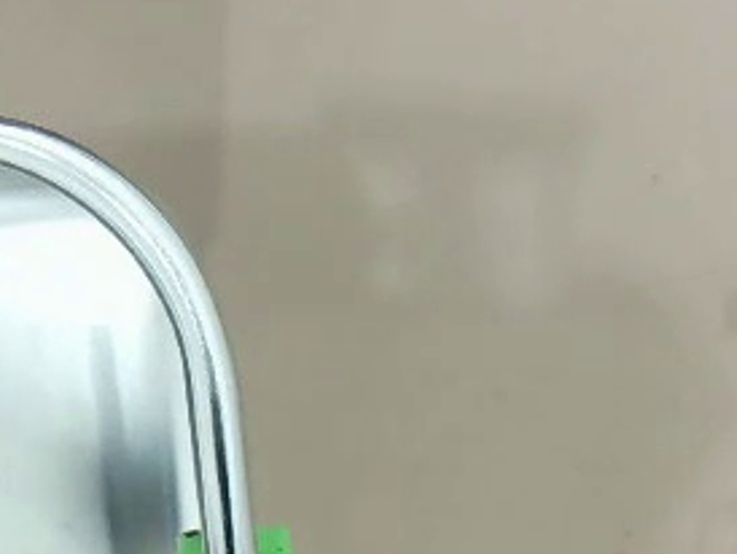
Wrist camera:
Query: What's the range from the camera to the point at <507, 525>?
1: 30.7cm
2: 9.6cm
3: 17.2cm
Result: 1
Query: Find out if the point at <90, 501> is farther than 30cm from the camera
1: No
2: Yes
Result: 1
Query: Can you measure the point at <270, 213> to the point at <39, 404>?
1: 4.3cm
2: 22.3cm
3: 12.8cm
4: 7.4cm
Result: 3
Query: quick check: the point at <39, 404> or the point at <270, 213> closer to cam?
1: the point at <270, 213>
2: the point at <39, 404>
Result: 2
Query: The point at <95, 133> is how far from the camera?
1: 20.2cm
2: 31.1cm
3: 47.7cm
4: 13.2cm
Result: 2
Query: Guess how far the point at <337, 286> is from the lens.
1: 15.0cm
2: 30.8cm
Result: 2
